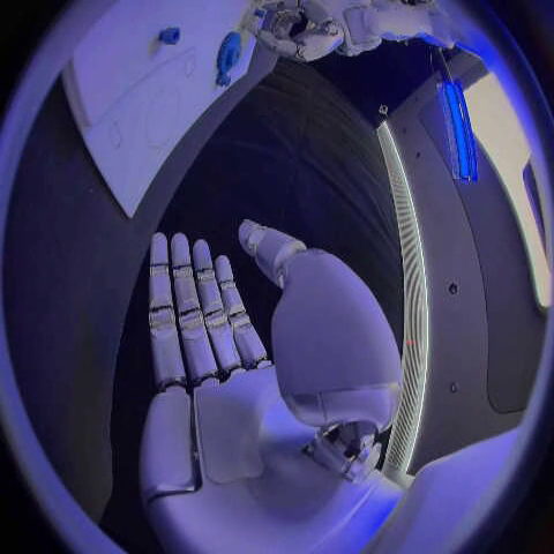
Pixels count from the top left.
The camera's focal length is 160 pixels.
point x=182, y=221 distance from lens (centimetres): 23.8
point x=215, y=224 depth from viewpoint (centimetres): 26.2
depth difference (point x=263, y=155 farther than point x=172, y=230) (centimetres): 10.2
